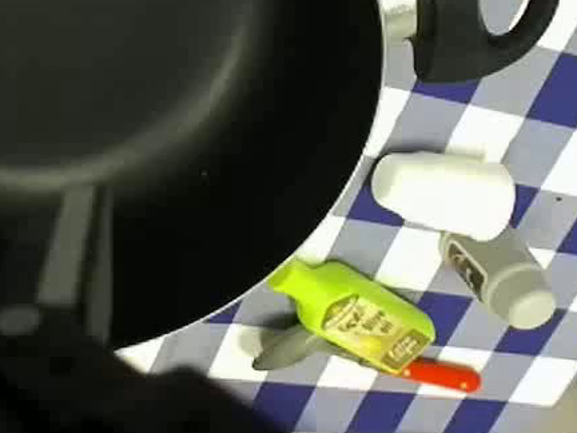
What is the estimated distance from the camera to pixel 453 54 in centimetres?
38.8

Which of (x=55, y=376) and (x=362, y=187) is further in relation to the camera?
(x=362, y=187)

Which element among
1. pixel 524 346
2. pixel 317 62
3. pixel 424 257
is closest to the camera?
pixel 317 62

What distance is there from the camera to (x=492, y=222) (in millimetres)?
581

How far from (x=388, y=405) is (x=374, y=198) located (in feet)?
0.62

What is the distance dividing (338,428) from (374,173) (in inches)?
8.55

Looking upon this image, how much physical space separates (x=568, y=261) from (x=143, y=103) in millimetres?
333

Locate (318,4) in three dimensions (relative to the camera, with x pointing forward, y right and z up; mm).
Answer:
(419, 13, 91)

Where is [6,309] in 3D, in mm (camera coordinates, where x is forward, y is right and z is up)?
(117, -34, -11)

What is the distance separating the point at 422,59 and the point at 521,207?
0.845ft

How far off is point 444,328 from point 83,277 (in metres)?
0.57

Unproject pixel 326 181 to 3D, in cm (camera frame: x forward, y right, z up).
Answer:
(42.9, 1.6, 1.6)

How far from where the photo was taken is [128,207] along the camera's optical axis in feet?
1.60

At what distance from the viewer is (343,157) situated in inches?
16.54

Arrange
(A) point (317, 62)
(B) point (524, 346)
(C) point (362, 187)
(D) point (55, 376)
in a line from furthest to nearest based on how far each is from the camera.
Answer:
(B) point (524, 346) > (C) point (362, 187) > (A) point (317, 62) > (D) point (55, 376)

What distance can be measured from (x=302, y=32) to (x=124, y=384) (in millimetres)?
353

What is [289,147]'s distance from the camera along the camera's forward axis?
455mm

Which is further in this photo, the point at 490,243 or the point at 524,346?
the point at 524,346

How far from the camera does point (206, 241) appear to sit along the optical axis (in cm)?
46.7

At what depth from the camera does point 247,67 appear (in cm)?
47.4

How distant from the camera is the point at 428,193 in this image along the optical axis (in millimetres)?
561

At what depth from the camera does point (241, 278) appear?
17.38 inches
